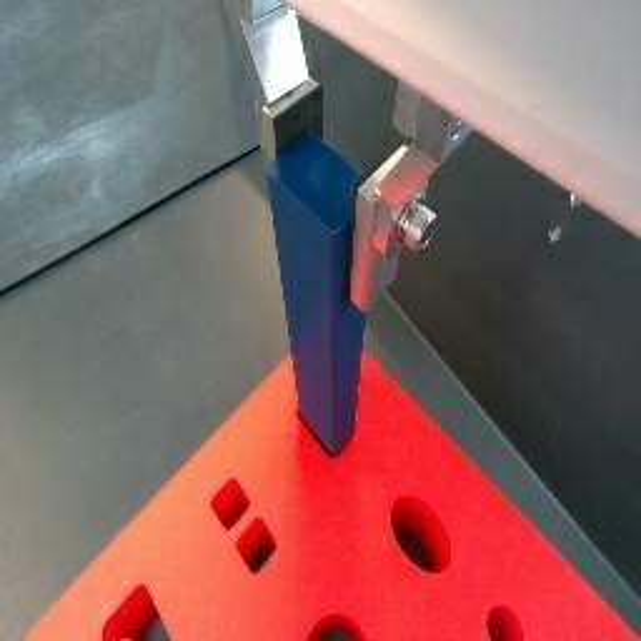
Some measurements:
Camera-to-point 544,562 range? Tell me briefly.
Estimated at 8.4 inches.
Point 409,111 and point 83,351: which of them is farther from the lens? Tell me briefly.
That would be point 83,351.
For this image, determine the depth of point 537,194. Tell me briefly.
Around 9.6 inches.
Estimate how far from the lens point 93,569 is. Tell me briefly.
Depth: 8.6 inches.
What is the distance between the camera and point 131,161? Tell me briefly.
The camera is 16.3 inches from point 131,161.
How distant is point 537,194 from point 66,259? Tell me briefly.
Around 16.7 inches.
